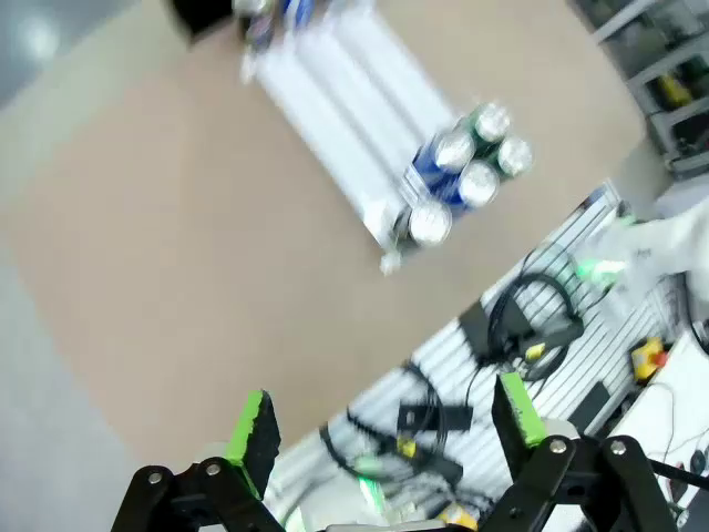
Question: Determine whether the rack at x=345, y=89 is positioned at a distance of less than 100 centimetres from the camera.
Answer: Yes

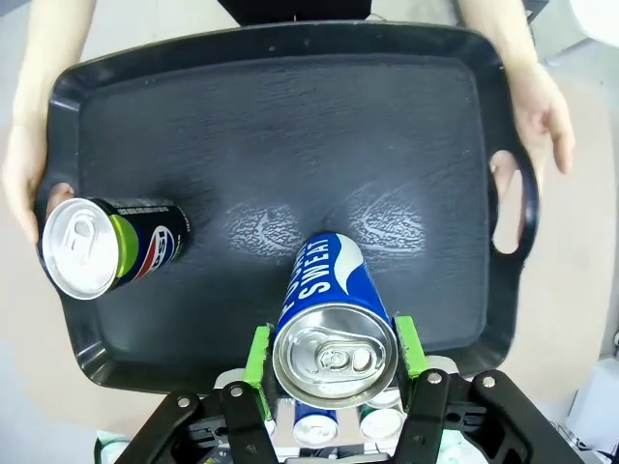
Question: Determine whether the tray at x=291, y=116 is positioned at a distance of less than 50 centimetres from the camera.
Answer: Yes

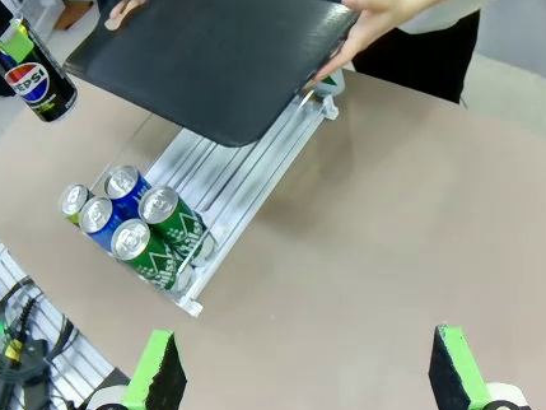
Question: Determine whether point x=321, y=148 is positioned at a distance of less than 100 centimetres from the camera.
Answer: Yes

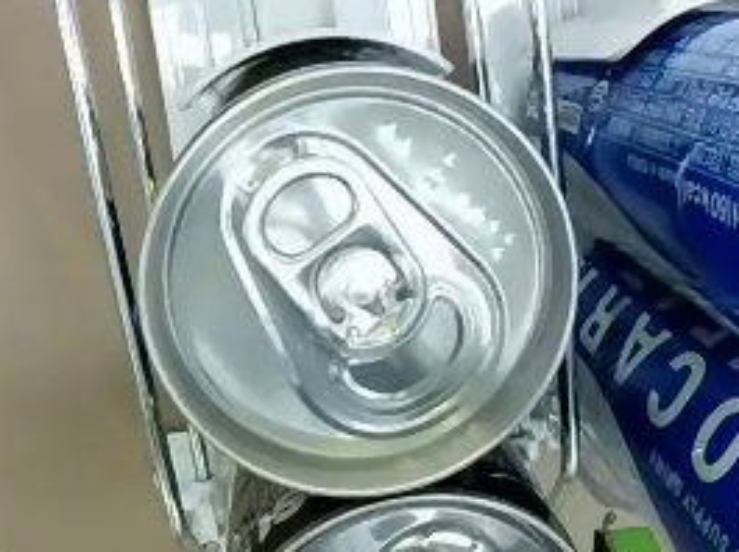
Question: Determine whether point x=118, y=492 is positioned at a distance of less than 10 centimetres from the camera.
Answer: No

